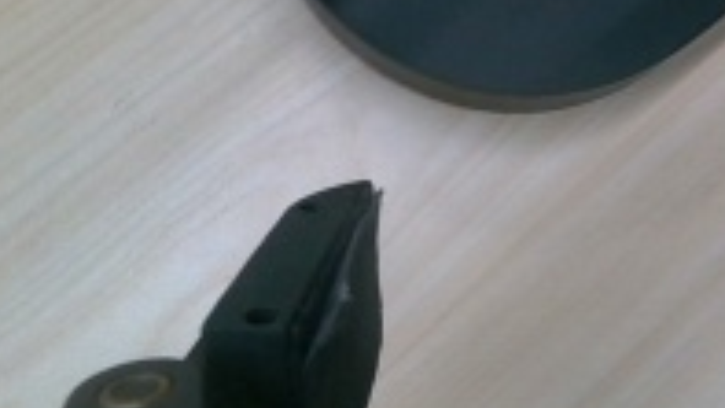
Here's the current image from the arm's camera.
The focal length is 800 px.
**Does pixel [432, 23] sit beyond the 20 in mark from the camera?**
No.

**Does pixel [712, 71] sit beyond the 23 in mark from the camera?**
No.

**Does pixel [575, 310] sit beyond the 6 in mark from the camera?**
Yes.

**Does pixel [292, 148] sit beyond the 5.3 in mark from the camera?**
Yes.

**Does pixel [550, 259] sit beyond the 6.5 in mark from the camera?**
Yes.

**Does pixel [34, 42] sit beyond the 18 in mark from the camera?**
No.

